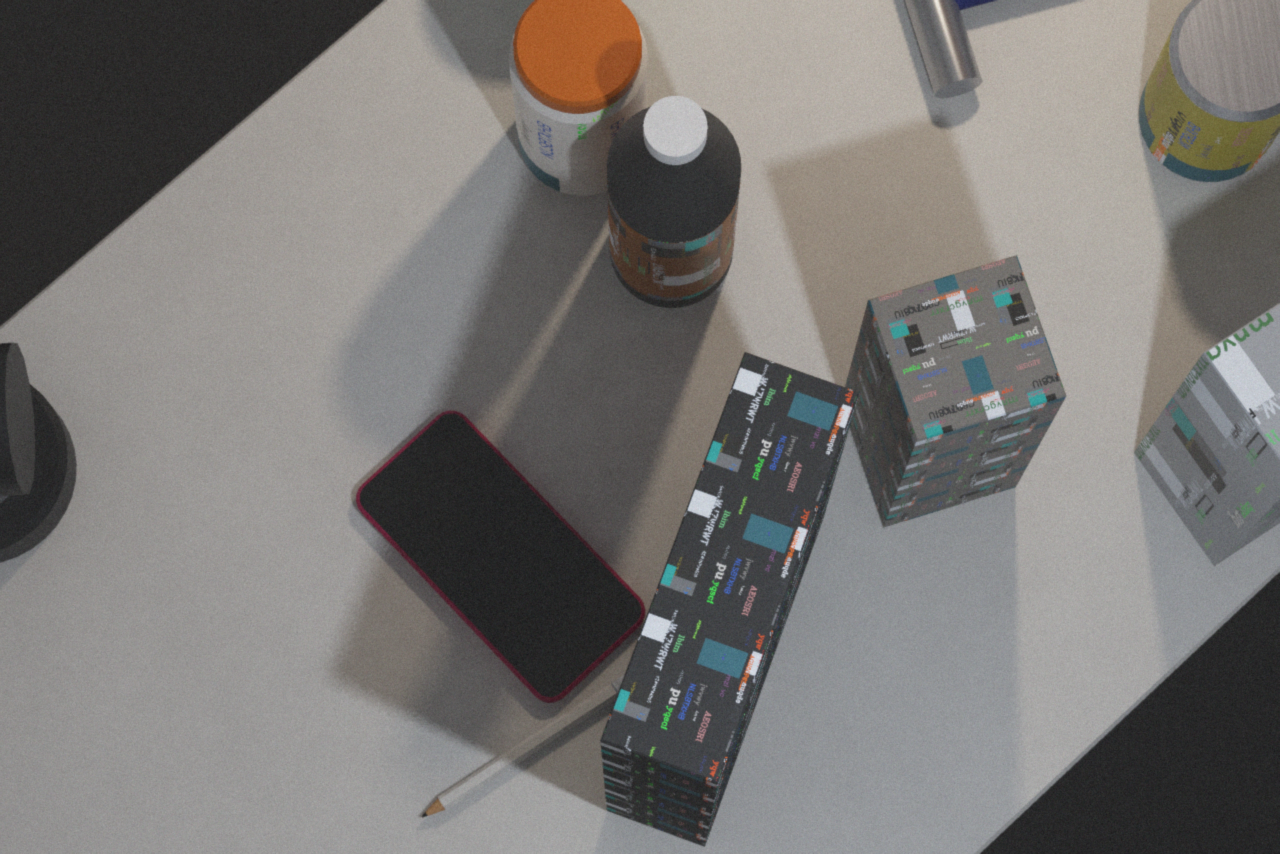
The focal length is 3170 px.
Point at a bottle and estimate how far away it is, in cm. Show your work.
Location: (672, 202)
Edges: (608, 202), (737, 202)
Size in pixels = 737 − 608 = 129 px
Physical size ≈ 6.3 cm
Depth = focal length × physical size / size in pixels = 3170 × 6.3 / 129 = 154.8 cm
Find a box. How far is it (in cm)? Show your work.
Location: (724, 598)
Edges: (661, 576), (785, 621)
Size in pixels = √((785 − 661)² + (621 − 576)²) = 132 px
Physical size ≈ 6.0 cm
Depth = focal length × physical size / size in pixels = 3170 × 6.0 / 132 = 144.1 cm
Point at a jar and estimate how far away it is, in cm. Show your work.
Location: (575, 88)
Edges: (513, 98), (646, 98)
Size in pixels = 646 − 513 = 133 px
Physical size ≈ 6.7 cm
Depth = focal length × physical size / size in pixels = 3170 × 6.7 / 133 = 159.7 cm
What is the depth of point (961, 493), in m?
1.631
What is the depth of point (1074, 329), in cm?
168.4
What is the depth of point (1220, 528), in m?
1.603
